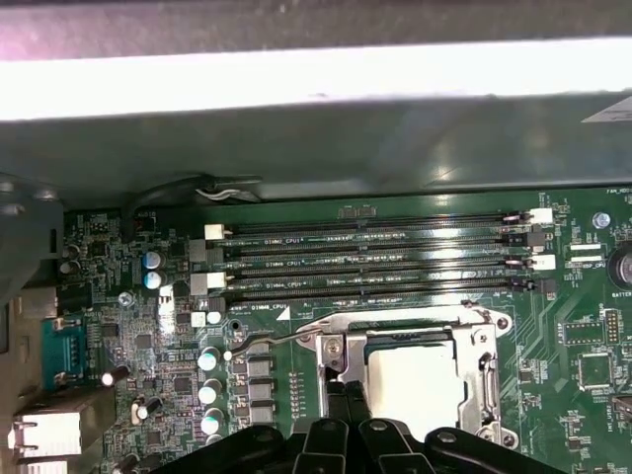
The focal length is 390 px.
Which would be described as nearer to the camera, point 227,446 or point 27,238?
point 227,446

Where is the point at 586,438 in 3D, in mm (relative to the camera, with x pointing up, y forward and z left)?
(-95, 187, -131)

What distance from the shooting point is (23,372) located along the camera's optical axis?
15.8 centimetres

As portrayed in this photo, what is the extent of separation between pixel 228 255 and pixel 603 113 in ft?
0.469

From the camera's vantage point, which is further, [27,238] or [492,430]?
[492,430]

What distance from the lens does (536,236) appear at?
170mm

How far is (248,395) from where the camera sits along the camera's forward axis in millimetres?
181

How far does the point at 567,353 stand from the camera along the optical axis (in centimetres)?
18.7

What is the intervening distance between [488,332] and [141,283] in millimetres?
163

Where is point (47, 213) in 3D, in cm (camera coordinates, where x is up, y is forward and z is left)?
(1.0, 13.8, 9.5)

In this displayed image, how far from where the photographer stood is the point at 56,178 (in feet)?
0.382

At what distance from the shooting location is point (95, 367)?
0.180 meters

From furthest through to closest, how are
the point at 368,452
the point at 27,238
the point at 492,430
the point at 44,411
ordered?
1. the point at 492,430
2. the point at 44,411
3. the point at 27,238
4. the point at 368,452

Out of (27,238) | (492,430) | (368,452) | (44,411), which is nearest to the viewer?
(368,452)

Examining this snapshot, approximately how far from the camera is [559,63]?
36mm

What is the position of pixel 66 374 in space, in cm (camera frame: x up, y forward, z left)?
(-6.0, 17.4, 11.2)

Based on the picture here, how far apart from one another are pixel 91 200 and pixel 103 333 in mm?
63

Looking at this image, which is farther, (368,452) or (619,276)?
(619,276)

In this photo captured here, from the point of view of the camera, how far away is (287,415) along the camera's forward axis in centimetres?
18.3

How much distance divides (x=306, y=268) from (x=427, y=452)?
0.324ft

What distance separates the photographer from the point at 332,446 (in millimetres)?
97

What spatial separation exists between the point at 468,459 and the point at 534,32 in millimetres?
96

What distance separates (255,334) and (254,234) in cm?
4.6
